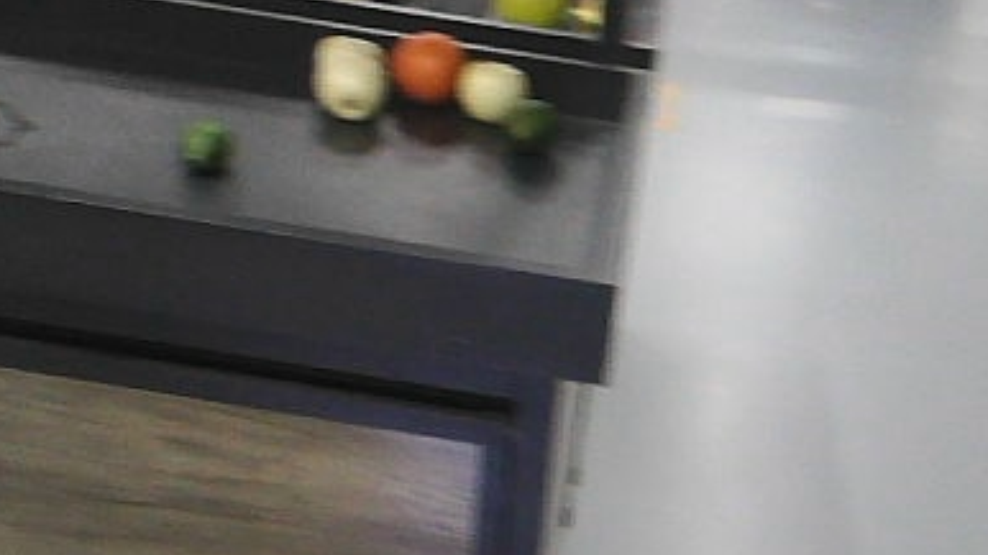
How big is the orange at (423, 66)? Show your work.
Real size ≈ 8.5 cm
Opposite edges: (412, 98), (436, 34)
Size in pixels = sqrt((436 - 412)^2 + (98 - 34)^2) = 68 px
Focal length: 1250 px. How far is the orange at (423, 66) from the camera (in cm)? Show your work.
Distance from the camera = focal length * real size / size in pixels = 1250 * 8.5 / 68 = 156.2 cm
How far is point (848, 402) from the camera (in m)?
2.501
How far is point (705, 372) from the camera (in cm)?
253.5
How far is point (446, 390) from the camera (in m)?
1.226
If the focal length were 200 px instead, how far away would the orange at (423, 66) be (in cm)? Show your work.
Distance from the camera = focal length * real size / size in pixels = 200 * 8.5 / 68 = 25.0 cm
